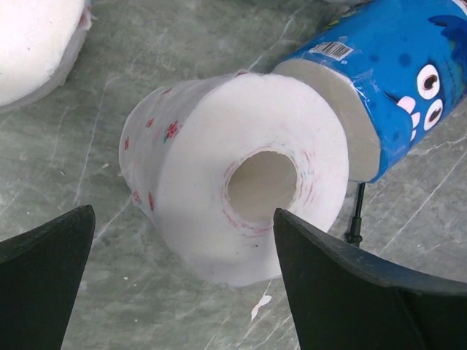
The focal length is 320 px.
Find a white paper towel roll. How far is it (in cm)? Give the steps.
Location: (233, 149)
Opposite edges: (162, 234), (313, 90)
Apparent span = sqrt((313 - 162)^2 + (234 - 90)^2) = 209 px
Actual span ≈ 10.0 cm
Depth = focal length * actual span / apparent span = 320 * 10.0 / 209 = 15.3 cm
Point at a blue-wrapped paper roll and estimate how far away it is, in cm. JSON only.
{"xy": [390, 65], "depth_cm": 18.9}
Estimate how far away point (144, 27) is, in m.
0.23
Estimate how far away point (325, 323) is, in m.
0.09
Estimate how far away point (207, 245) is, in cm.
15.1
